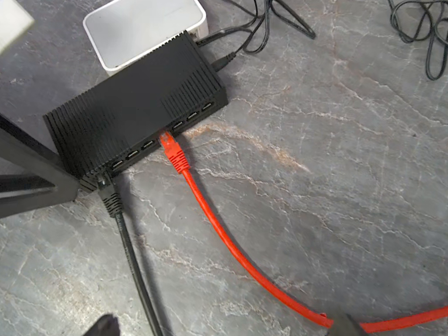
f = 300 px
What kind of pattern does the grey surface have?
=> Pale, marble-like veins
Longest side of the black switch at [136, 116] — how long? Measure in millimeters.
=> approximately 140 millimeters
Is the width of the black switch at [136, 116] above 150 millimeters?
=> no
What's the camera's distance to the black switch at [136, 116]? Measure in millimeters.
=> approximately 238 millimeters
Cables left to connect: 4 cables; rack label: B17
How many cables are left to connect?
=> 4 cables
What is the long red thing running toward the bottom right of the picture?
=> A network cable
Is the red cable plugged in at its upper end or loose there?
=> It is plugged into the black box at its upper end.
